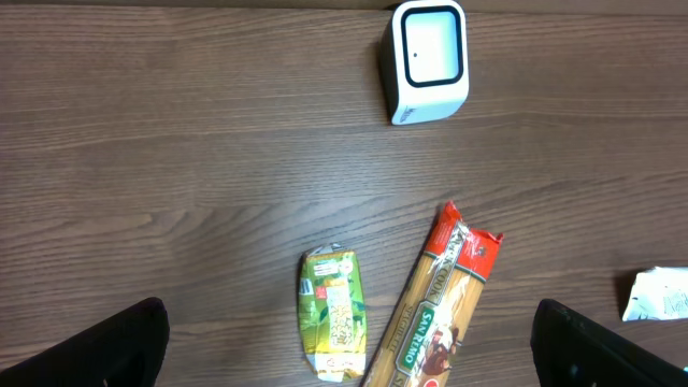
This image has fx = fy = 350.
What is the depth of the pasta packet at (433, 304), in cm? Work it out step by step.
True size: about 7.7 cm
Edge pixels: (404, 292), (468, 320)
Apparent size = sqrt((468 - 404)^2 + (320 - 292)^2) = 70 px
Depth = focal length * true size / apparent size = 350 * 7.7 / 70 = 38.5 cm
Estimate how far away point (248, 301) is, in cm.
39.2
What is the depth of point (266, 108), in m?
0.427
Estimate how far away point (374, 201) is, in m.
0.434
